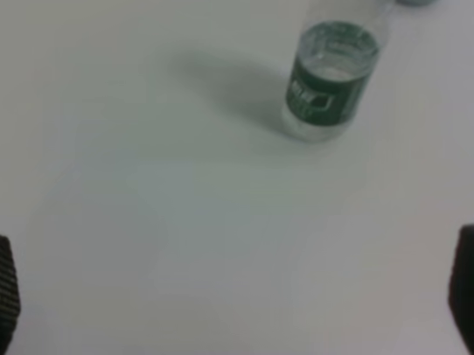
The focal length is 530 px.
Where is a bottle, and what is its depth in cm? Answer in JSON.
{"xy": [345, 36], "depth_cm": 34.7}
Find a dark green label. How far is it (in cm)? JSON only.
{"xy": [321, 101], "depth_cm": 38.0}
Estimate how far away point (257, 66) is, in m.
0.462
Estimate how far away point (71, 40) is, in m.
0.475
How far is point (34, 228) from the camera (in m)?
0.359
